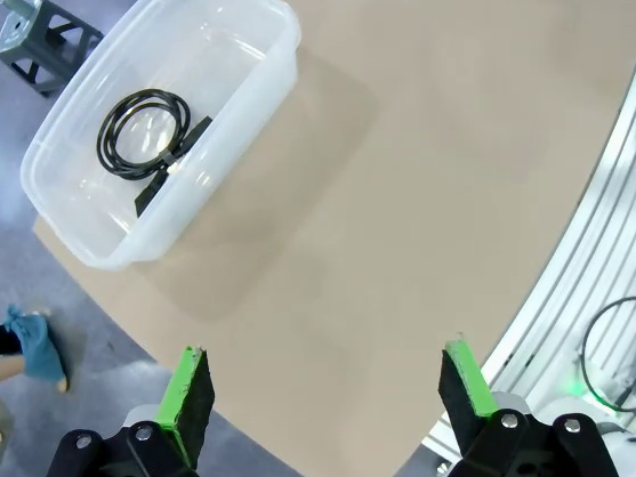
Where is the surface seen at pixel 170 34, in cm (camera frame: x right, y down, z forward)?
(-19.2, -26.5, 47.0)

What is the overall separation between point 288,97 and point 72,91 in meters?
0.265

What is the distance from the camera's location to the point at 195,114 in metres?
0.490

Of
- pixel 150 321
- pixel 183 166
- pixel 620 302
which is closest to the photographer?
pixel 183 166

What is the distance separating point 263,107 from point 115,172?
19.2 cm

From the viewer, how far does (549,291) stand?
0.543 metres

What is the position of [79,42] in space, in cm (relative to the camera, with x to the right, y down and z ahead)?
(-108.3, -89.1, 151.0)

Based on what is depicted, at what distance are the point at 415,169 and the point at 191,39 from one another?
341 mm

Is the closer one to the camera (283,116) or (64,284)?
(283,116)

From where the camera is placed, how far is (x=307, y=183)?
0.464 m

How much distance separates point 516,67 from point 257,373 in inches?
19.00

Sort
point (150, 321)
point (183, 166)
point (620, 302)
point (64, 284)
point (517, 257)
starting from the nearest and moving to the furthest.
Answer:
point (183, 166), point (517, 257), point (150, 321), point (620, 302), point (64, 284)

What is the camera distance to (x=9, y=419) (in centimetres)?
148.5

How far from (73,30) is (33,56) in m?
0.501

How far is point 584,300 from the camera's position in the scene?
0.532m

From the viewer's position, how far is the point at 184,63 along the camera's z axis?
500 millimetres

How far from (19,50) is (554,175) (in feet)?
6.104

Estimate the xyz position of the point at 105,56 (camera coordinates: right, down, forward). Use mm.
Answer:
(-253, -218, 415)

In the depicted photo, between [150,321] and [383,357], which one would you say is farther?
[150,321]

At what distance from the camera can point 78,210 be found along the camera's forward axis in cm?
45.2

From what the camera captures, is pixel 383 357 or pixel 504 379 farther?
pixel 504 379

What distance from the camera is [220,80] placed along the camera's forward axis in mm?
492

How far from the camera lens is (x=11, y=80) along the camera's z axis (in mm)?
1733
